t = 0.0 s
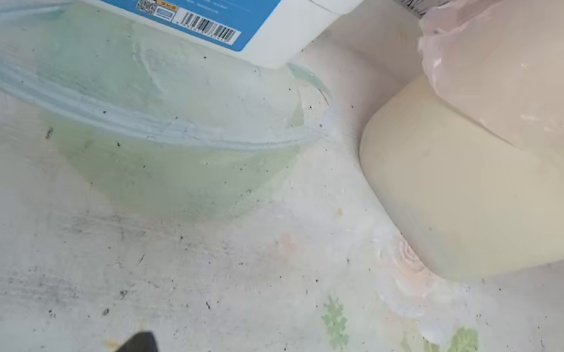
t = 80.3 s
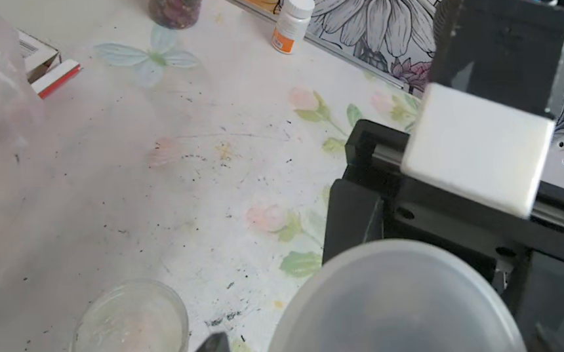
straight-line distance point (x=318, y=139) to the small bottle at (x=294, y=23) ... 16.6 cm
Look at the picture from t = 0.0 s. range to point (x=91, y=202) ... 30.7 cm
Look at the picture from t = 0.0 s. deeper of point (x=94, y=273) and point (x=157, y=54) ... Point (x=157, y=54)
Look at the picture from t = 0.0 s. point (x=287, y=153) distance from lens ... 38.7 cm
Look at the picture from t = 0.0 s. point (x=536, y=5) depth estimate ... 22.5 cm
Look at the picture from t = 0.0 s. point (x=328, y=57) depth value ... 45.1 cm
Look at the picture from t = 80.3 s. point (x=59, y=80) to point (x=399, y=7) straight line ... 48.6 cm
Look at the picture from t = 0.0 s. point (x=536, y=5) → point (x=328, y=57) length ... 24.8 cm
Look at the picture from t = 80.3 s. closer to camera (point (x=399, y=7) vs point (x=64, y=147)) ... Point (x=64, y=147)
